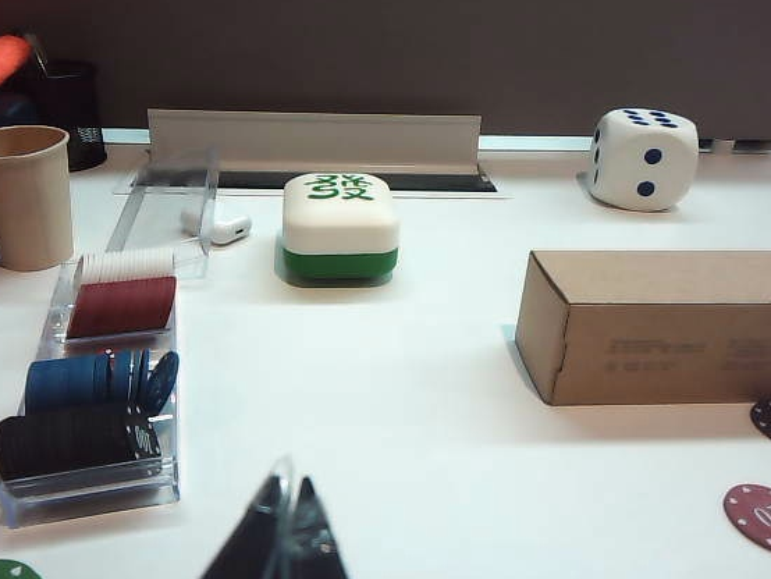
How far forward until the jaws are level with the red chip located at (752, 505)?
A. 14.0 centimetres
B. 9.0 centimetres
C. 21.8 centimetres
A
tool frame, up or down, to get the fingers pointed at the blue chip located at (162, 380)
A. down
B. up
A
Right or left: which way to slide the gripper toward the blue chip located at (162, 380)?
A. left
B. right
A
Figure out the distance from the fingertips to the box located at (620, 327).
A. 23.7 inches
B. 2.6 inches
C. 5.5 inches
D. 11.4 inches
D
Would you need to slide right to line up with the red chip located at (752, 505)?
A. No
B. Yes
B
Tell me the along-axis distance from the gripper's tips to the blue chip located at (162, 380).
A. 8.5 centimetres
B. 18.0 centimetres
B
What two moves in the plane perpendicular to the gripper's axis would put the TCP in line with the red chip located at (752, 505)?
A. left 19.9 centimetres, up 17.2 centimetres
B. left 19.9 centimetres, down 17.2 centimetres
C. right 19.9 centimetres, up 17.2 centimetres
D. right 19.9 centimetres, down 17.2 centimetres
D
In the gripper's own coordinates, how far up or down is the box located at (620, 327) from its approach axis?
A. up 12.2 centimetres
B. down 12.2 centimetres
B
